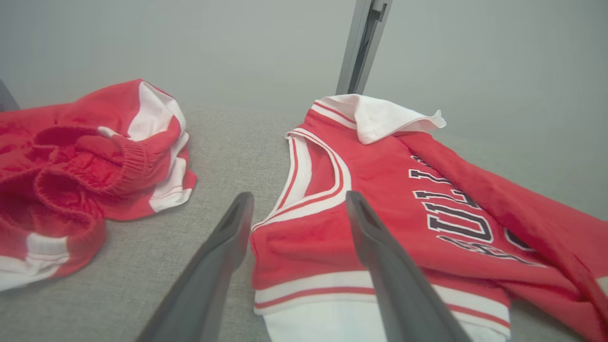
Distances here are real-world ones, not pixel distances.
Input: Measure the straight-line distance from the spot at pixel (527, 86) to the spot at pixel (403, 26). A rough figure will do. Use a full sentence.
Output: From the spot at pixel (527, 86) to the spot at pixel (403, 26) it is 370 mm.
Input: distance between the spot at pixel (137, 60) and the spot at pixel (185, 29)? A rough figure will do. Use a full sentence.
Output: As the crow flies, the spot at pixel (137, 60) to the spot at pixel (185, 29) is 153 mm.
Input: Tell me how far into the scene the spot at pixel (293, 48) sits, measured from the camera. A rough figure will do. Use a full sentence.
Output: The range from the camera to the spot at pixel (293, 48) is 529 mm.
Input: Distance of the spot at pixel (373, 190) from the lens? A rough figure will do. Use a full sentence.
Output: The estimated depth of the spot at pixel (373, 190) from the camera is 212 mm.
Input: depth from camera for the spot at pixel (403, 26)
A rough figure will do. Use a full sentence.
Output: Along the camera's viewing axis, the spot at pixel (403, 26) is 505 mm out.
